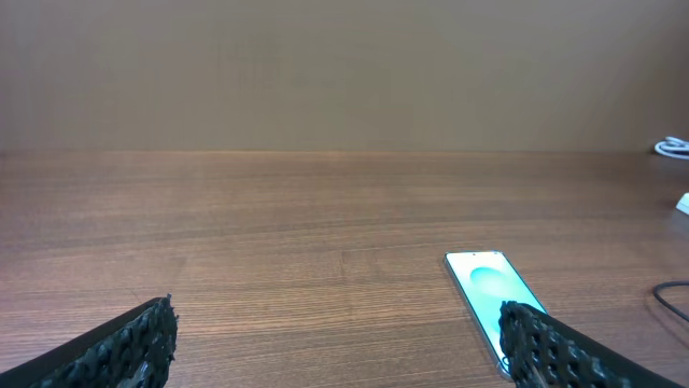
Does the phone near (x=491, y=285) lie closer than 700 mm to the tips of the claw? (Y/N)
Y
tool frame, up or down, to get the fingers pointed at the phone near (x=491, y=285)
down
